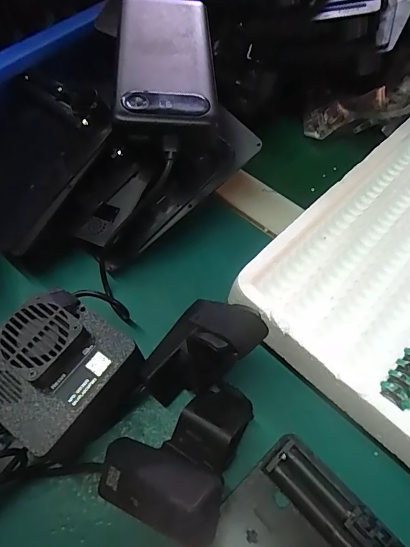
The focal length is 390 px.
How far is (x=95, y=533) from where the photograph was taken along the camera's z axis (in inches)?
8.60

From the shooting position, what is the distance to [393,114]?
1.244 feet

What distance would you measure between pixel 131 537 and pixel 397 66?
0.434 metres

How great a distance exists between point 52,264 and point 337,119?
0.985 feet

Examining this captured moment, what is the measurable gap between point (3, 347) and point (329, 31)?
328 mm

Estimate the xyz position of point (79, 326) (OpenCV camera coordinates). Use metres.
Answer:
(-0.070, 0.029, 0.214)

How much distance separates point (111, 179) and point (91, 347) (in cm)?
12.8

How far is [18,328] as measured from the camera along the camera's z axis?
0.216 meters

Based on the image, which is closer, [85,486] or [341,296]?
[85,486]

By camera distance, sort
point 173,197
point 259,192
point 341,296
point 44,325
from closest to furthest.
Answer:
point 44,325
point 341,296
point 173,197
point 259,192

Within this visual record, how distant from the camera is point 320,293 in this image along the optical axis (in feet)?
0.909

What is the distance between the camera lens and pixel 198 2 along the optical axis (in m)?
0.325

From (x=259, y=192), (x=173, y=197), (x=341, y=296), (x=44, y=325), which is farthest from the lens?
(x=259, y=192)

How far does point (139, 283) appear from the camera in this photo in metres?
0.299

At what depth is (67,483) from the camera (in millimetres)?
230

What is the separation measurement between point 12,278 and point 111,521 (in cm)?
18.1

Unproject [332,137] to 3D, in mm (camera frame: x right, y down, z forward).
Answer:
(134, -143, 406)

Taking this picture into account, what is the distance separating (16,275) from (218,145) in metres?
0.180

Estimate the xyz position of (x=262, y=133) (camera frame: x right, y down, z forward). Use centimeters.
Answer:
(5.6, -13.7, 37.7)

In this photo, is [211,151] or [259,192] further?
[259,192]

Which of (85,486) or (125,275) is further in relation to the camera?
(125,275)

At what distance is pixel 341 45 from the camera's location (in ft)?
1.028

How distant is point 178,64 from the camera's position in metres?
0.275
